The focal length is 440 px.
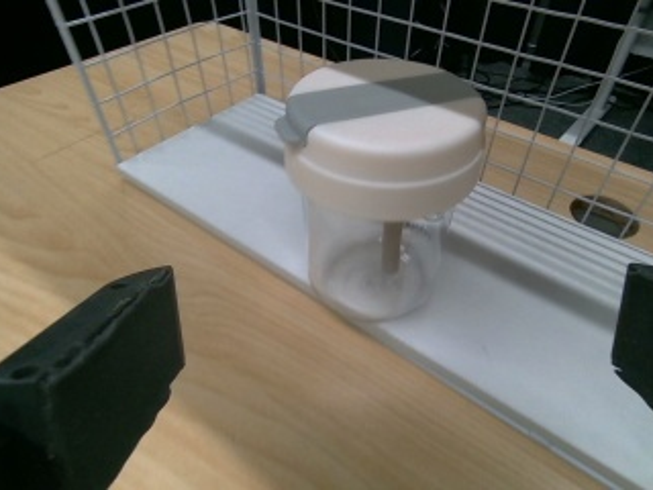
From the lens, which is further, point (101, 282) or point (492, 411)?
point (101, 282)

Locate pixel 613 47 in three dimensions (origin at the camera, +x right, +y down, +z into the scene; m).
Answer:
(1.150, -0.790, 1.691)

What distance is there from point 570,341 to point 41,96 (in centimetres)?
50.5

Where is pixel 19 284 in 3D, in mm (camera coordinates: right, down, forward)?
(-187, 24, 282)

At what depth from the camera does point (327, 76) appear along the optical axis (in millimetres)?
185

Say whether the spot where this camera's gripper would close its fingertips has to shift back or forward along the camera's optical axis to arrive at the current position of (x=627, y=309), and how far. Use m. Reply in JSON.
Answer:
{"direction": "back", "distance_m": 0.034}

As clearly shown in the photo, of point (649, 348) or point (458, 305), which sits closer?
point (649, 348)

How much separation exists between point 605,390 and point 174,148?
330 mm

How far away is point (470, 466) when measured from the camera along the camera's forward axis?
198 mm

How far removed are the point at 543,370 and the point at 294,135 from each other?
16.4cm

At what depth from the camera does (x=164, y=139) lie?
39.1 cm

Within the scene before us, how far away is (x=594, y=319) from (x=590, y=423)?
0.061 metres

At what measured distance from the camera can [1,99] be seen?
0.449 m

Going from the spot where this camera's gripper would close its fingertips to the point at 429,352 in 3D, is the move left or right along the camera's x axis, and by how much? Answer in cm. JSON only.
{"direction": "right", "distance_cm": 3.6}

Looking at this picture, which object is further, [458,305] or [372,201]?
[458,305]

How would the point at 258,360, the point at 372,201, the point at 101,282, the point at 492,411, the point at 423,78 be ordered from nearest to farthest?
the point at 372,201, the point at 423,78, the point at 492,411, the point at 258,360, the point at 101,282

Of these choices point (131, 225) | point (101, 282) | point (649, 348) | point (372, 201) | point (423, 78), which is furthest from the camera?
point (131, 225)

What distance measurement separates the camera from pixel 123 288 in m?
0.075

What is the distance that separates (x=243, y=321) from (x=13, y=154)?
0.272 metres

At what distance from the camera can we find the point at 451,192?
6.31 inches

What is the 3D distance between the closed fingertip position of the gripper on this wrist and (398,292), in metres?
0.107

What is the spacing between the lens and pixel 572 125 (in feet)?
5.009

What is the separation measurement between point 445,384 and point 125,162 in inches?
11.00

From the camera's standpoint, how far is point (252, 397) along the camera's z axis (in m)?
0.225

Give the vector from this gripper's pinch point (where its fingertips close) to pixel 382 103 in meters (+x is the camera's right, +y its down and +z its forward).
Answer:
(0.005, -0.063, 0.056)

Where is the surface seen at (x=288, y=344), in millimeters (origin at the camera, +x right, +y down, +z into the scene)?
(-20, 55, 247)

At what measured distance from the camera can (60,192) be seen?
344 mm
